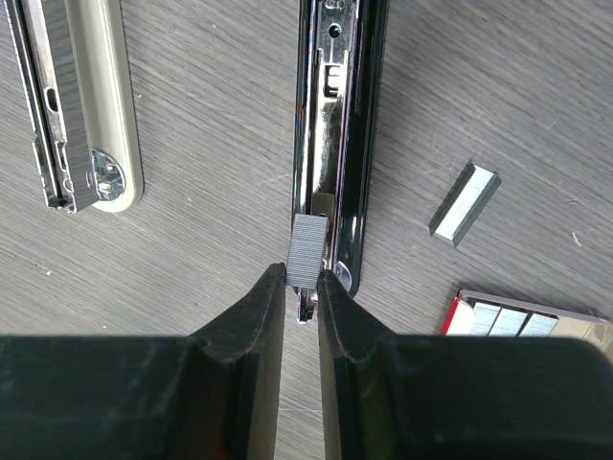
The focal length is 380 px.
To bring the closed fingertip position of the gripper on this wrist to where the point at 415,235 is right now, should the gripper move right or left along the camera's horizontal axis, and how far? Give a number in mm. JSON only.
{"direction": "right", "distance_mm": 54}

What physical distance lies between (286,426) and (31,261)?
8.05 inches

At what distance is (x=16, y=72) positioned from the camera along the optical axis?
0.18m

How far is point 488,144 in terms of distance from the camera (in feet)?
0.51

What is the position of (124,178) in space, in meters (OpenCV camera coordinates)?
(-0.092, -0.025, 0.186)

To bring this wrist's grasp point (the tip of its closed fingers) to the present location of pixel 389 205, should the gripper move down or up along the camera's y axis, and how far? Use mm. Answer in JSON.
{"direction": "up", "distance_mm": 29}

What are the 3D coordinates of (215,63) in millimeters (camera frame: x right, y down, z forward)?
(-40, -71, 160)

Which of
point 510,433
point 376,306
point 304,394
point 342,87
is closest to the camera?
point 510,433

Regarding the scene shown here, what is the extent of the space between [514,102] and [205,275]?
0.571ft

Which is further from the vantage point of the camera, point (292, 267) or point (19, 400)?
point (292, 267)

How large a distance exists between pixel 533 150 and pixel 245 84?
123mm

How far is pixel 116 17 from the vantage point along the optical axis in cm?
15.6

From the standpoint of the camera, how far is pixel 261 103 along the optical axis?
0.538ft

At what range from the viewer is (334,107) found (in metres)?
0.13

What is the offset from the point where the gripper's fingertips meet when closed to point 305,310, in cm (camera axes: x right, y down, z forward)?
(0.2, 1.5, 0.4)

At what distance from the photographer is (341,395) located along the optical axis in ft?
0.17

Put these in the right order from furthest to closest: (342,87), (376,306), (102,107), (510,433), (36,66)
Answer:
(376,306), (102,107), (36,66), (342,87), (510,433)

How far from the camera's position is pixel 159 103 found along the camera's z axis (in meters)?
0.17

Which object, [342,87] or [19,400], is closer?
[19,400]

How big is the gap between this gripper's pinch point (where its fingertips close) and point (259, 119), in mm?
72

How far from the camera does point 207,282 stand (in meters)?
0.22

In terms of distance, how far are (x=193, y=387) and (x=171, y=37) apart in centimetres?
16.1

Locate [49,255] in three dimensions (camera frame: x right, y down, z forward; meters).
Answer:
(-0.162, 0.016, 0.232)

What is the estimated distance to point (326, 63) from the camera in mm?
124

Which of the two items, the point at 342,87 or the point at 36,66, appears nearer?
the point at 342,87

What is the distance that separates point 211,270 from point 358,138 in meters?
0.12

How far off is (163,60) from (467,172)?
14.1 cm
